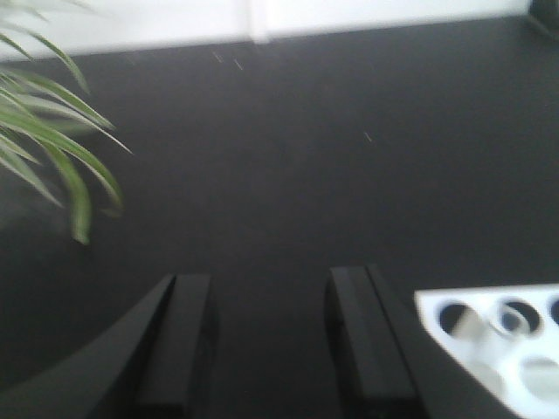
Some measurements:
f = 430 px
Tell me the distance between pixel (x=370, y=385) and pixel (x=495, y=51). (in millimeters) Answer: 642 mm.
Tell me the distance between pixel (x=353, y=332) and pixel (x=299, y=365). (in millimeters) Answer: 240 mm.
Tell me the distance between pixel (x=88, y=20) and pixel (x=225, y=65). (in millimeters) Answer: 222 mm.
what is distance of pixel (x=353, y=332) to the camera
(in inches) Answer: 3.6 in.
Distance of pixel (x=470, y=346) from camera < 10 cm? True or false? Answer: False.
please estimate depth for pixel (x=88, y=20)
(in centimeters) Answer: 64.4 cm.
